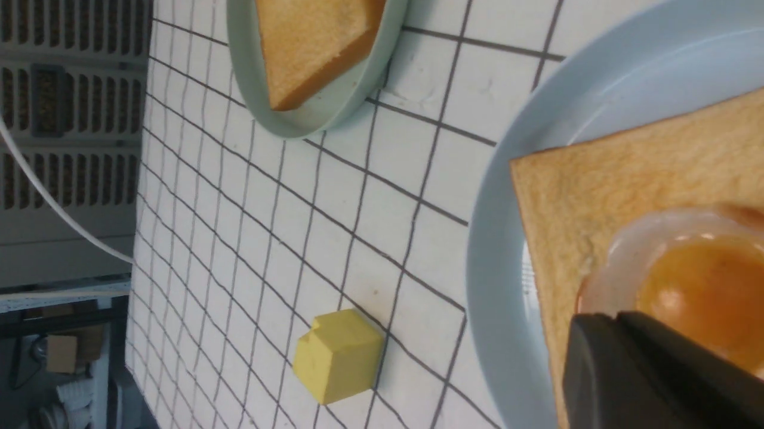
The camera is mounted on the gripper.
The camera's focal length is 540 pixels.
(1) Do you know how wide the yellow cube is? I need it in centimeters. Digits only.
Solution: 5.0
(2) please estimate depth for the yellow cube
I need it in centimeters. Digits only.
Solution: 29.3
